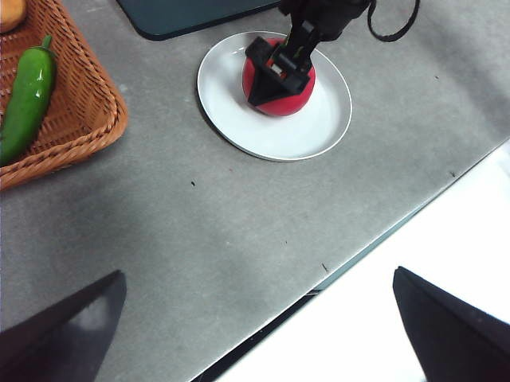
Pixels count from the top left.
### Looking at this frame, should the TCP go left to align with the plate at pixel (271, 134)? Return JSON.
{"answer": false}

### Which way must you shift to be aligned with the tomato: left or right? Return JSON.
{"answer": "right"}

### How far do I shift left or right to line up with the green pepper, in centimeters? Return JSON. Count right as positive.
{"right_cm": -21.1}

